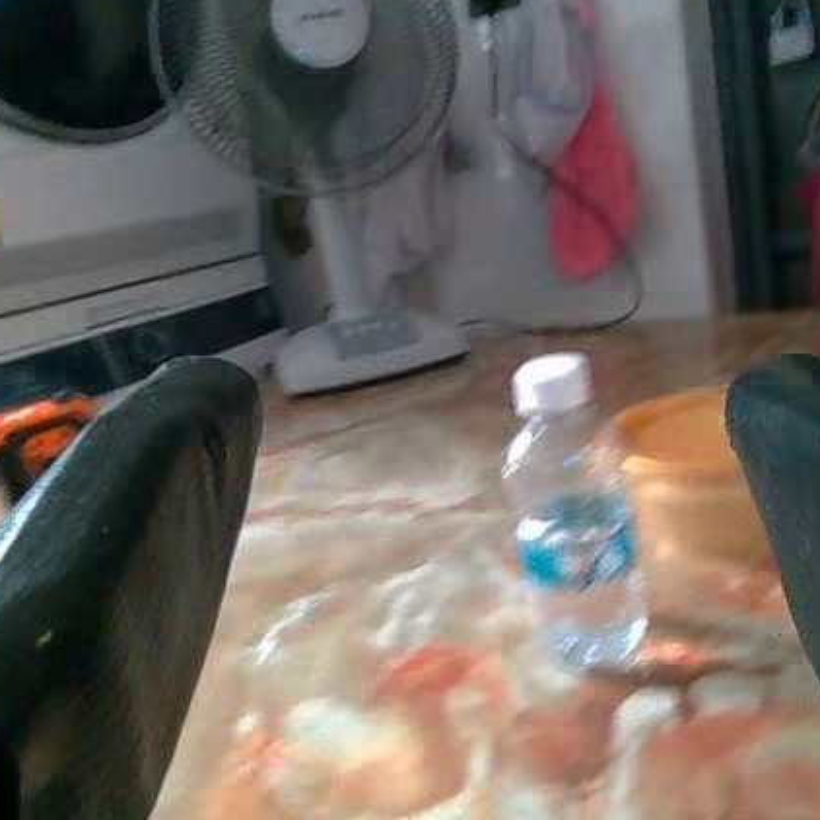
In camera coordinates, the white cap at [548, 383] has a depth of 324 millimeters.
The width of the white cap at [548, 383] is 32 millimeters.
